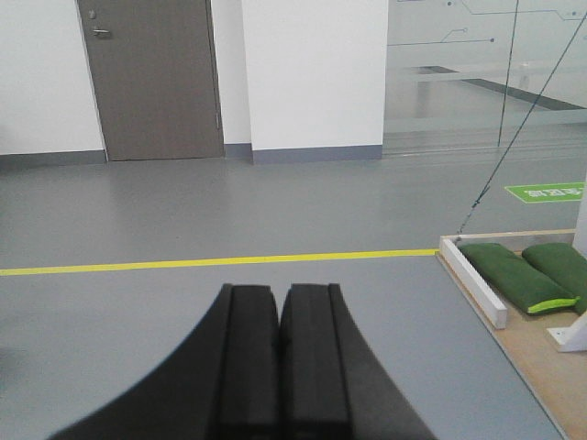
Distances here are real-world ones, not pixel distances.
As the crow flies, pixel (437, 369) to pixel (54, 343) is 4.0 ft.
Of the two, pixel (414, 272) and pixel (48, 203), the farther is pixel (48, 203).
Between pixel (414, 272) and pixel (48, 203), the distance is 7.2 ft.
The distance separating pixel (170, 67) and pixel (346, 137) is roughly 4.5 ft.
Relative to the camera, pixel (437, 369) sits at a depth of 4.4 ft.
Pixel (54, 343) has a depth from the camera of 5.0 ft.
